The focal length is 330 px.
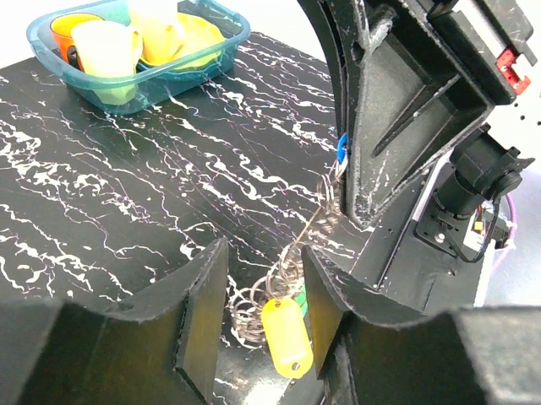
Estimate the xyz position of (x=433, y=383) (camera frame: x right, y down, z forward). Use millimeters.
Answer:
(18, 20, 36)

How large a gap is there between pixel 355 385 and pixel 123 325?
4.6cm

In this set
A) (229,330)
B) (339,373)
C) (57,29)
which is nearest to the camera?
(339,373)

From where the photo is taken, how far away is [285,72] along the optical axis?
717mm

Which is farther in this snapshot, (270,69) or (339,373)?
(270,69)

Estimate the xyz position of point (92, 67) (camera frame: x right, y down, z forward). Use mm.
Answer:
(-276, -212, 502)

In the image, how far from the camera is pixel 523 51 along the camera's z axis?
0.130m

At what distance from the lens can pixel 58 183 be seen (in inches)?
18.10

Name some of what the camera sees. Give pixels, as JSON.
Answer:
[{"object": "yellow tag", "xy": [287, 333]}]

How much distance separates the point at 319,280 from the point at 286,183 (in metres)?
0.431

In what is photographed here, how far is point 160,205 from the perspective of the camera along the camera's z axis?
464mm

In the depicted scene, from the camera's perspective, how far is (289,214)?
1.599ft

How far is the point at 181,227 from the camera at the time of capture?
447 millimetres

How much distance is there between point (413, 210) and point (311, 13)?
441 millimetres

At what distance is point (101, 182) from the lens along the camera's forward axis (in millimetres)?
471

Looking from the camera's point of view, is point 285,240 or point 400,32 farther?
point 285,240

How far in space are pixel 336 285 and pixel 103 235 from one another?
40.5 cm

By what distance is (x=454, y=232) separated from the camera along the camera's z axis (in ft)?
1.647
